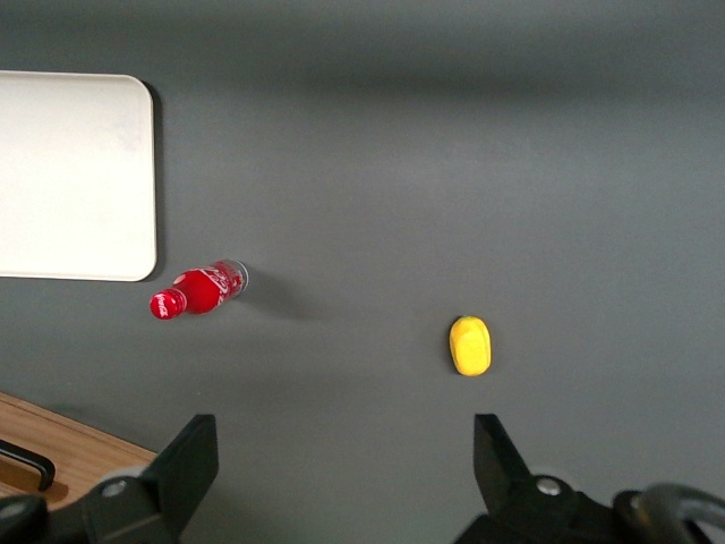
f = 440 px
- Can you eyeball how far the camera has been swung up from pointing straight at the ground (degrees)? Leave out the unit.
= 7
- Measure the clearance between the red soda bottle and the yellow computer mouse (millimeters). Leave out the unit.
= 272
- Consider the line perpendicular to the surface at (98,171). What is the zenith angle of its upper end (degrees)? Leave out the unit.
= 0
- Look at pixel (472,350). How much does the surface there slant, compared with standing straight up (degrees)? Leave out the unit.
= 87
